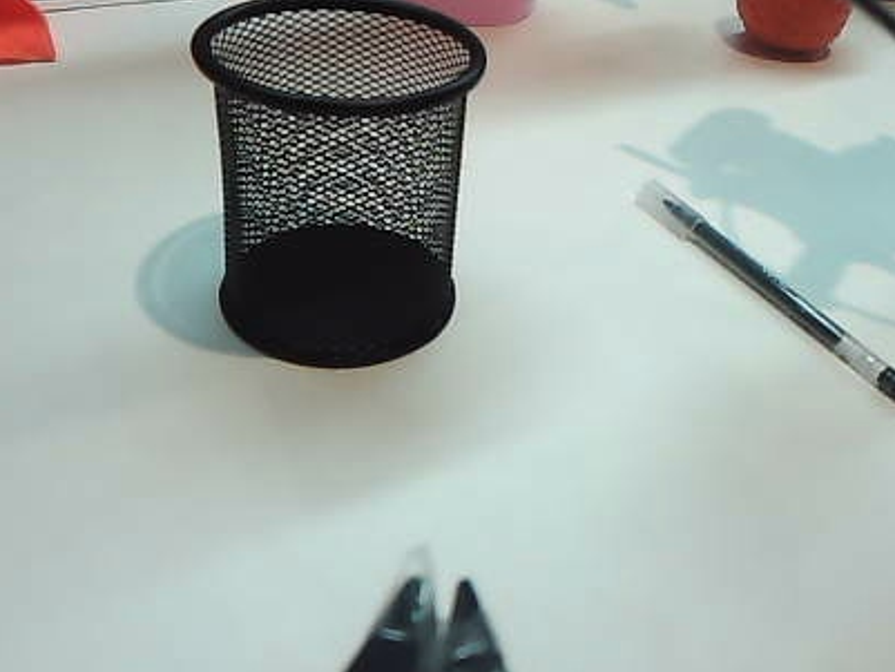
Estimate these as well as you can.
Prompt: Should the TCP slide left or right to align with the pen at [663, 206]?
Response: Right.

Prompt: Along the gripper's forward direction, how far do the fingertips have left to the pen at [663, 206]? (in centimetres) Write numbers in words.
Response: Thirty-three centimetres.

